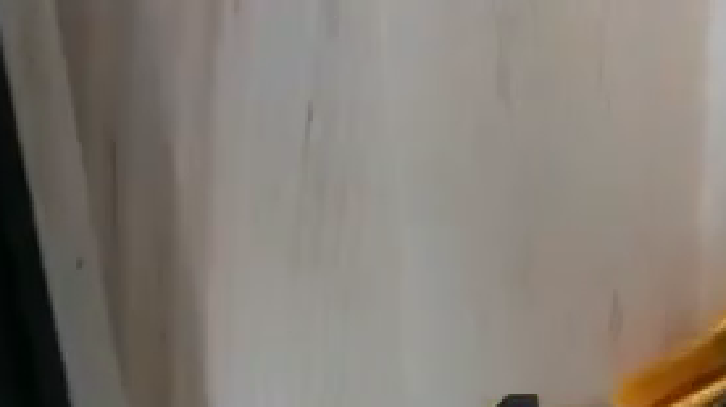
How far off is the surface at (437, 95) from whoever took this picture? Answer in a sentence. Measured from the camera, the surface at (437, 95) is 119 millimetres away.
In terms of depth, which comes first from the camera: the surface at (67, 366) or the surface at (666, 22)? Answer in a sentence. Looking at the surface at (67, 366) and the surface at (666, 22), what sits nearer the lens is the surface at (666, 22).
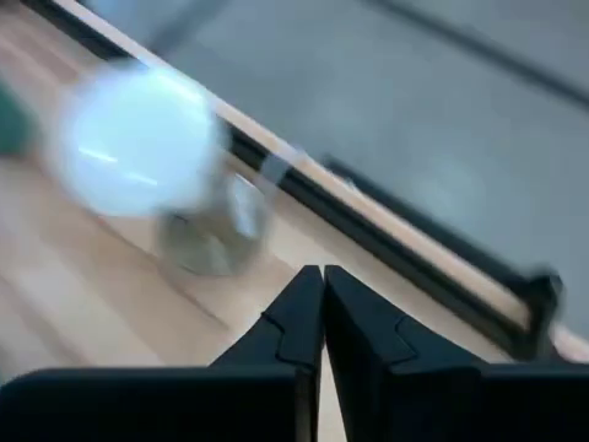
How far off is the surface at (432, 60) from whoever took this picture? Answer in a sentence. Measured from the camera, the surface at (432, 60) is 1467 millimetres away.
In terms of depth, which comes first from the camera: the surface at (497, 197) or the surface at (207, 274)? Answer in a sentence. Looking at the surface at (497, 197) and the surface at (207, 274), what sits nearer the lens is the surface at (207, 274).
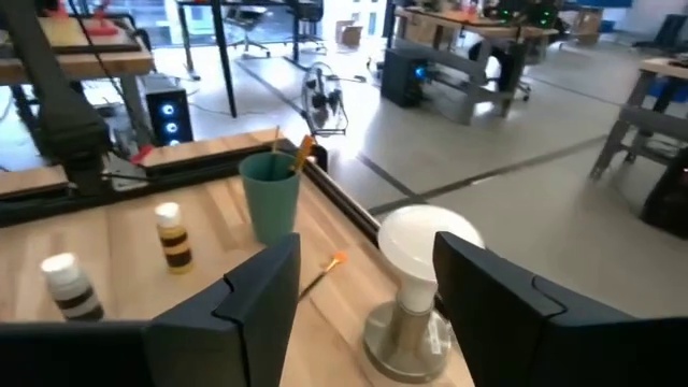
How far off is the surface at (319, 70) from whoever took this picture? Answer in a sentence. Measured from the camera, the surface at (319, 70) is 2676 millimetres away.
In terms of depth, which comes first from the camera: the surface at (343, 28) or the surface at (587, 200)? Answer in a sentence. Looking at the surface at (343, 28) and the surface at (587, 200), what sits nearer the lens is the surface at (587, 200).
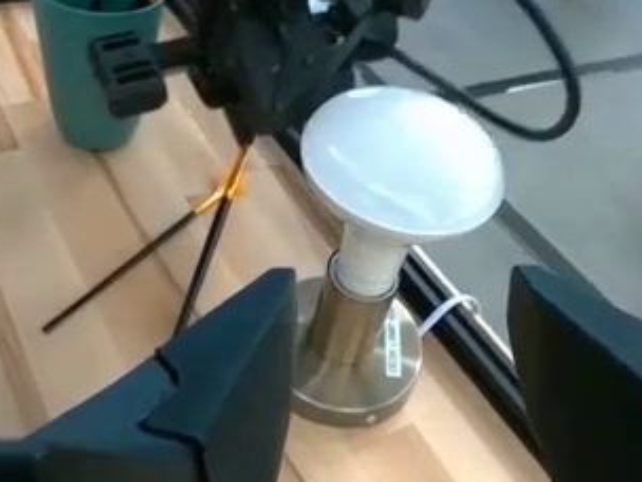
How far off is the surface at (7, 246) from whoever took this picture? Answer in a sentence. Measured from the camera, the surface at (7, 246) is 433 millimetres away.
In terms of depth, which comes first from the camera: the surface at (491, 30) or the surface at (13, 199)? Answer in a sentence. Looking at the surface at (491, 30) and the surface at (13, 199), what sits nearer the lens is the surface at (13, 199).
